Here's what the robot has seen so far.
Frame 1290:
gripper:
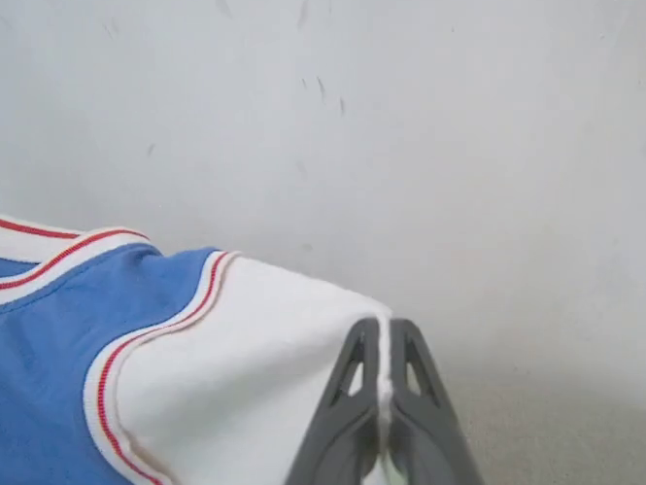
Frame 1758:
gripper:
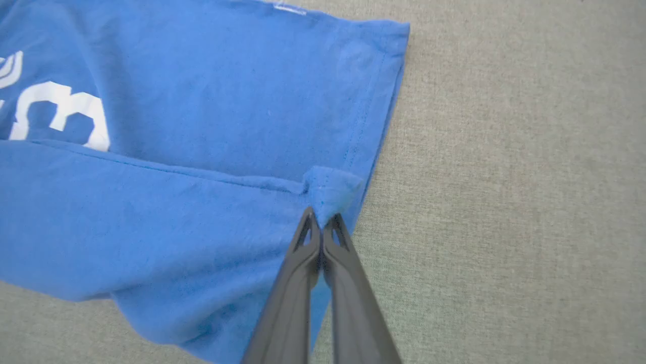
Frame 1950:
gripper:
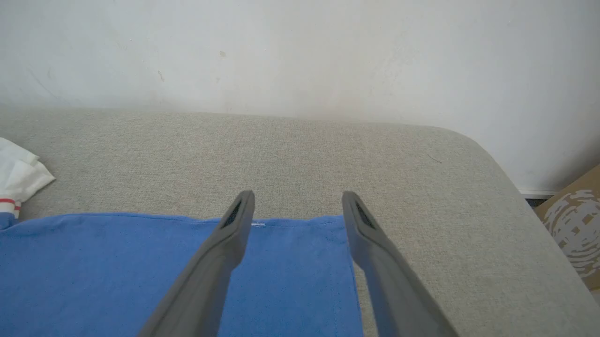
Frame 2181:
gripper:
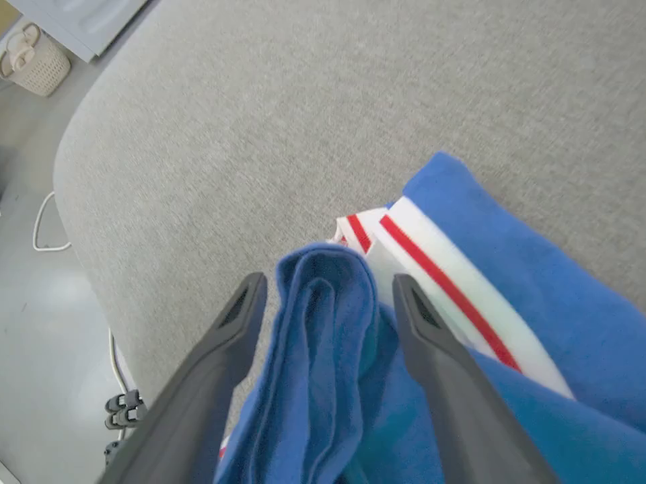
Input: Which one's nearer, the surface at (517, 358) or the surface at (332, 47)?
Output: the surface at (517, 358)
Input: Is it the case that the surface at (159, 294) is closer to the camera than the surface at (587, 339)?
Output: no
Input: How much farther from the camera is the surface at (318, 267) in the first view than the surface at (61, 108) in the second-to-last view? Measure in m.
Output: 0.176 m
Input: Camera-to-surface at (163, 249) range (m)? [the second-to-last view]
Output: 0.193 m
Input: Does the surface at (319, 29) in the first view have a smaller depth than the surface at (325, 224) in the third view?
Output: no
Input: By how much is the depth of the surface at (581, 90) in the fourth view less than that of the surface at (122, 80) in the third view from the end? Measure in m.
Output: 0.038 m
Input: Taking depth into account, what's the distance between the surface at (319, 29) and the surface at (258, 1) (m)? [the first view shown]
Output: 0.050 m
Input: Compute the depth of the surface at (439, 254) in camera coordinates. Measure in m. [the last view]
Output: 0.117 m
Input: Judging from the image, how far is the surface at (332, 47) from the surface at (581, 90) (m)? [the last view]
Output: 0.141 m
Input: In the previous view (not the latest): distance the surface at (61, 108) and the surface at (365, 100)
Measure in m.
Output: 0.530 m
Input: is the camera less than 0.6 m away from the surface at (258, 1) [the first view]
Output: yes
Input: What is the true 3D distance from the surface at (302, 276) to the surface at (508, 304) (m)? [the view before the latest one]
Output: 0.184 m
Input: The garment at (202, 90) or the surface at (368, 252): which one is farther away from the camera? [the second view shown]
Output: the garment at (202, 90)
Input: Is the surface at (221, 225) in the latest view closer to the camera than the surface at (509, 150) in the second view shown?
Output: no
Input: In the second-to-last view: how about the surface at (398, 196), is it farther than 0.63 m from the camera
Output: no
